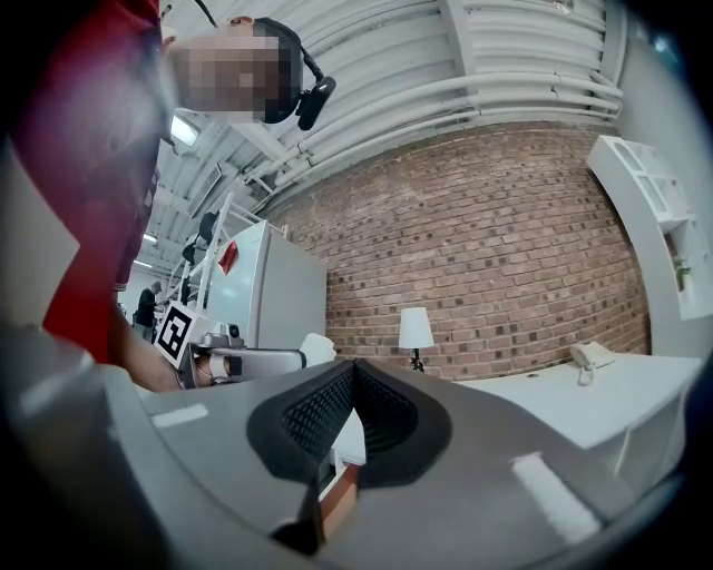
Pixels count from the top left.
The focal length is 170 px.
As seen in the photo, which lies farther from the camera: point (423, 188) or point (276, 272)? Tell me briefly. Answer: Point (423, 188).
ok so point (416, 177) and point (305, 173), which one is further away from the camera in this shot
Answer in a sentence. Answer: The more distant is point (305, 173).
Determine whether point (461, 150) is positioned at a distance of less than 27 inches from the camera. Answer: nope
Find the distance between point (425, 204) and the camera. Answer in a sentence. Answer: I'd estimate 41.1 inches.
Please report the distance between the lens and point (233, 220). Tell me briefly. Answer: Roughly 46.5 inches from the viewpoint.
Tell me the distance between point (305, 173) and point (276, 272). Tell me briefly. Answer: About 50.2 inches apart.
